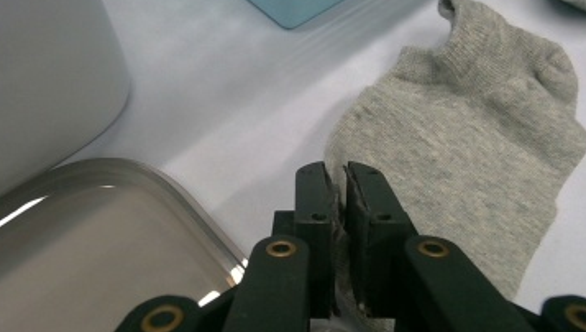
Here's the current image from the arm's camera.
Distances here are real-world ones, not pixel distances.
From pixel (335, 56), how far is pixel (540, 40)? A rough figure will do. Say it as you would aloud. Three inches.
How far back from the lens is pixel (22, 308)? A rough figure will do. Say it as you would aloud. Four inches.
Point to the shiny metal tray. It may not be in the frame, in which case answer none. (74, 253)
